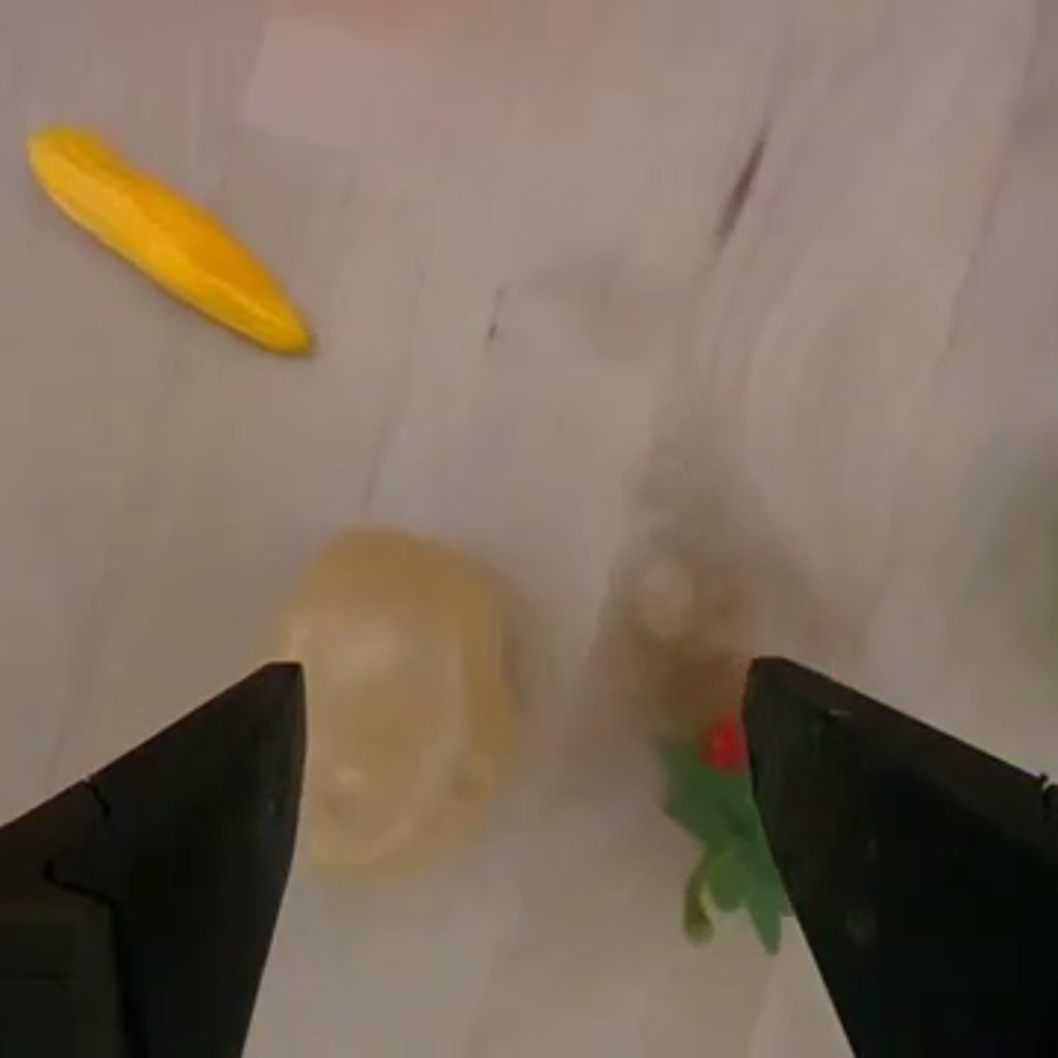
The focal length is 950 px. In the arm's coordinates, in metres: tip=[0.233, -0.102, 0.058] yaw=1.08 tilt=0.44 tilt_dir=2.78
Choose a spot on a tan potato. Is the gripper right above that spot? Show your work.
Tan potato: at (395, 612)
Where the gripper would land: (496, 679)
Offset right in the image ≈ -0.017 m
Offset up in the image ≈ 0.010 m
Image right, in the arm's axes = (cos(yaw), sin(yaw)) = (cos(1.08), sin(1.08)) = (0.471, 0.882)
Image up, in the arm's axes = (-sin(yaw), cos(yaw)) = (-0.882, 0.471)
Move = offset right × image right + offset up × image up = -0.017 × (0.471, 0.882) + 0.010 × (-0.882, 0.471) = (-0.017, -0.010) m
New position = tip + move = (0.233, -0.102) + (-0.017, -0.010) = (0.216, -0.112) m
Distance to move = √((-0.017)² + (-0.010)²) = 0.01972 m
Lined up (within 0.02 m)? 0.01972 < 0.02, so yes
